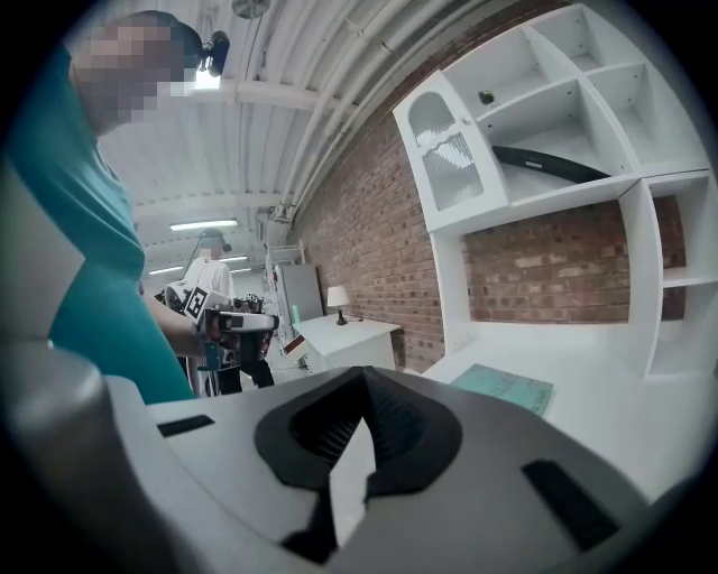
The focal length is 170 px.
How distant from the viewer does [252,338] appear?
0.313 m

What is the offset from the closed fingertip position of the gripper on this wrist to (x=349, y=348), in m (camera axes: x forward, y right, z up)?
(0.916, -0.070, -0.328)

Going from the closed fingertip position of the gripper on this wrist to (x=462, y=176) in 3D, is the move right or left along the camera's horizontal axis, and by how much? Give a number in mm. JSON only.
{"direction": "right", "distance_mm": 329}

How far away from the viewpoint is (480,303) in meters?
0.734

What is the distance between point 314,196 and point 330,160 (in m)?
0.709

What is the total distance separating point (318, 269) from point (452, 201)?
7.368ft

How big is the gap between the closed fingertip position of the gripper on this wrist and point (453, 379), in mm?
518

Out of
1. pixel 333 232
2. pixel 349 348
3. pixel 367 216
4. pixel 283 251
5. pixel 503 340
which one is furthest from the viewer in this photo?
pixel 283 251

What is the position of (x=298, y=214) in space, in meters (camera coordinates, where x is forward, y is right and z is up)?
(2.887, -1.160, 1.341)

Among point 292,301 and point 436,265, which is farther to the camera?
point 292,301

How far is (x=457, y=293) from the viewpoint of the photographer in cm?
66.3

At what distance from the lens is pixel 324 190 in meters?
1.943

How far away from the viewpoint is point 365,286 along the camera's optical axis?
1568mm

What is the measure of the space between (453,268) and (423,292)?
15.37 inches

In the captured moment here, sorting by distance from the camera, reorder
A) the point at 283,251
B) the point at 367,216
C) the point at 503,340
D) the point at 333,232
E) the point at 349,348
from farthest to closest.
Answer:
the point at 283,251 > the point at 333,232 > the point at 367,216 > the point at 349,348 > the point at 503,340

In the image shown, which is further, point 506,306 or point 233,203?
point 233,203

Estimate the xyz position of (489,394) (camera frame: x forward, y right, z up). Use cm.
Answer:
(31.5, 31.2, -26.2)

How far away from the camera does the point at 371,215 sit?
1.317 meters

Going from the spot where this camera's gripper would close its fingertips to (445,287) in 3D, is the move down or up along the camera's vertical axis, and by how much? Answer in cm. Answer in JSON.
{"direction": "up", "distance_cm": 5.2}

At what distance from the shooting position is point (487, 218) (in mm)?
464

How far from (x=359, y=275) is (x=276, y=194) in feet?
7.284

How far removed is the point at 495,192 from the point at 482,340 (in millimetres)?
593

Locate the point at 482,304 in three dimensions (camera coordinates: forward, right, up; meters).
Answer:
(0.724, 0.590, -0.084)

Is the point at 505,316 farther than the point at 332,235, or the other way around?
the point at 332,235

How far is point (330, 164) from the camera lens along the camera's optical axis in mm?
1669

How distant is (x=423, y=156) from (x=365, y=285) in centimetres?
115.9

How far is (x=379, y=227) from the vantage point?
1.267 metres
